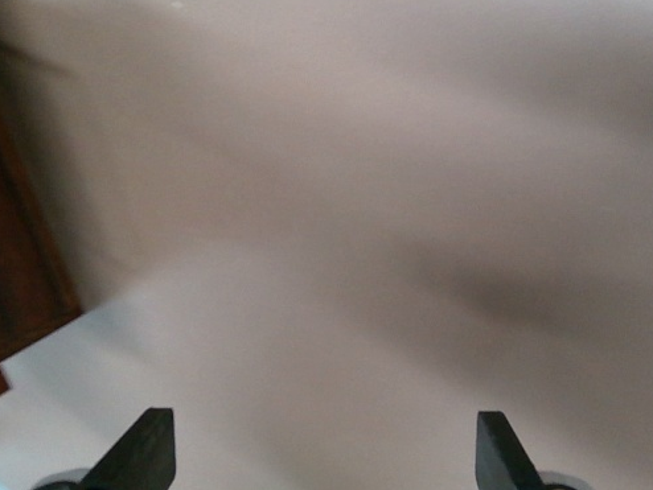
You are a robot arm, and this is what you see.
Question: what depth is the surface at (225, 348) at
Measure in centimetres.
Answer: Looks like 45.3 cm.

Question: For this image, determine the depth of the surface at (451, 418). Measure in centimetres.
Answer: The depth is 35.3 cm.

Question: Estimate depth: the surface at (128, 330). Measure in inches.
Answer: Depth: 20.7 in.

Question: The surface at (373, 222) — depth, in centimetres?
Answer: The camera is 31.4 cm from the surface at (373, 222).

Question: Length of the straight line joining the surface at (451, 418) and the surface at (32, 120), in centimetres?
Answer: Around 42.1 cm, point to point.

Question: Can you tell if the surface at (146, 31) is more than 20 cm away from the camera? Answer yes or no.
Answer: yes

